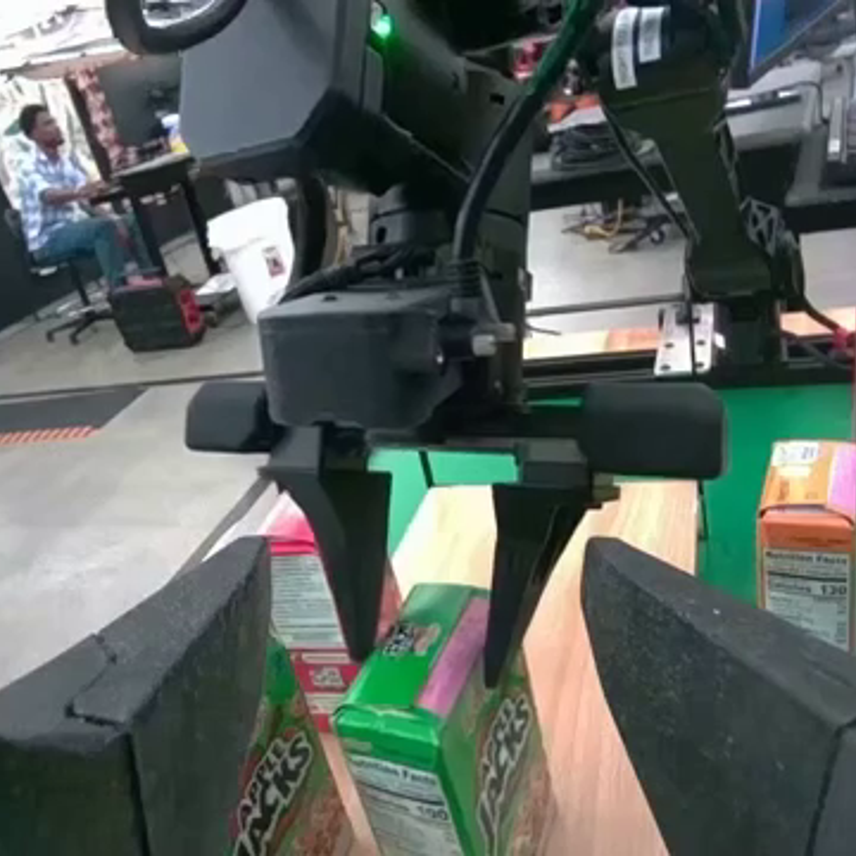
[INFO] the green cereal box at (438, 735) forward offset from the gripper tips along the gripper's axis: 10 cm
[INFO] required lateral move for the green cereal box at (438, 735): right
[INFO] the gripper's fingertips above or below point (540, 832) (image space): above
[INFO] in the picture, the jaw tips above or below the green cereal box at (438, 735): above
